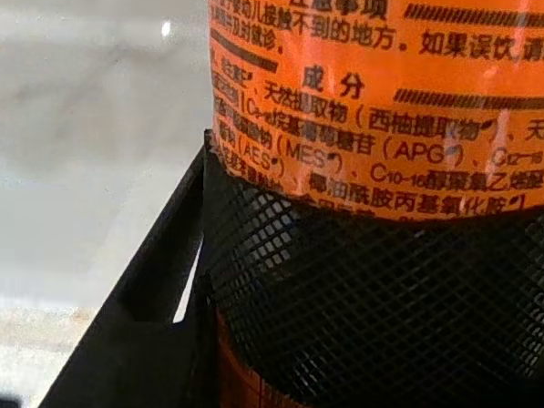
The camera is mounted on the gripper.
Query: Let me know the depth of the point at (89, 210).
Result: Estimated at 17.2 inches.
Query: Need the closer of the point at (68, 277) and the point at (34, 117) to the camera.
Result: It's the point at (34, 117).
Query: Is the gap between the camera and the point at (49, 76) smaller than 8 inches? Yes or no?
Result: no
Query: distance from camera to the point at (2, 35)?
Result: Looks like 13.8 inches.
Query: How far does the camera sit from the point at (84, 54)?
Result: The camera is 13.9 inches from the point at (84, 54).
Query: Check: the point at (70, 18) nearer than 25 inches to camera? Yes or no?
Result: yes
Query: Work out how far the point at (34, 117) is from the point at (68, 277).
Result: Around 6.7 inches, point to point.
